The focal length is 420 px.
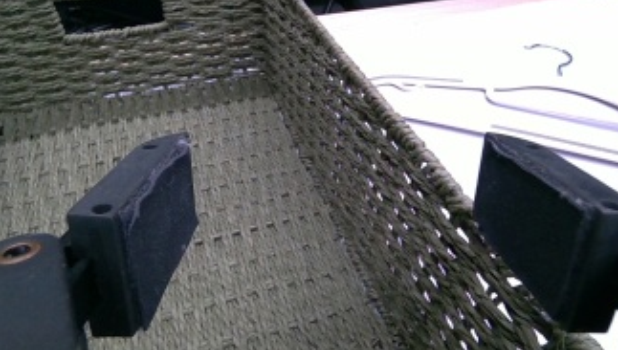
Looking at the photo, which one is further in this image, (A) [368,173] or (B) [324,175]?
(B) [324,175]

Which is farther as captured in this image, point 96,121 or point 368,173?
point 96,121

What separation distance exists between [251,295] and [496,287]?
5.79 inches

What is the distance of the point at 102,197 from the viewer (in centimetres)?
7.7

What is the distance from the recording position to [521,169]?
0.088m

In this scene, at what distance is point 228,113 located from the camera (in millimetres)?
371

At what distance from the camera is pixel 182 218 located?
10.1 cm

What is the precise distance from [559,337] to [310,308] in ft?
0.472

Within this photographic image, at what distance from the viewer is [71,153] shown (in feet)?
1.071

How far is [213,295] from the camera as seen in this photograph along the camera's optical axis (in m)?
0.247

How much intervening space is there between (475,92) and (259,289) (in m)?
0.309

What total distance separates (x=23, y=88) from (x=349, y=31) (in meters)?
0.355

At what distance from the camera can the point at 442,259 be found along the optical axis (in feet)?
0.567

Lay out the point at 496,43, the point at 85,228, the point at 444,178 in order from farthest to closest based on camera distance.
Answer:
1. the point at 496,43
2. the point at 444,178
3. the point at 85,228

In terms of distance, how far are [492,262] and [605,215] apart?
8.0 centimetres

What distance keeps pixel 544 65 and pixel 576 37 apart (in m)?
0.109

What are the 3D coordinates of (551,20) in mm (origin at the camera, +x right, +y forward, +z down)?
(337, 563, -215)

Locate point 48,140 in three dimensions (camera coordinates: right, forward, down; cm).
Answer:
(-21.2, 33.7, -2.8)

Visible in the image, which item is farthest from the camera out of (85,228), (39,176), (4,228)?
(39,176)

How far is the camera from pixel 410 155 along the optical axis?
0.599 ft

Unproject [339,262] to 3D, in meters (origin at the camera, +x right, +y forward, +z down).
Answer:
(0.019, 0.265, 0.056)

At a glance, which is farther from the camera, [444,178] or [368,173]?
[368,173]

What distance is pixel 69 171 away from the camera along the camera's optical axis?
0.313 meters
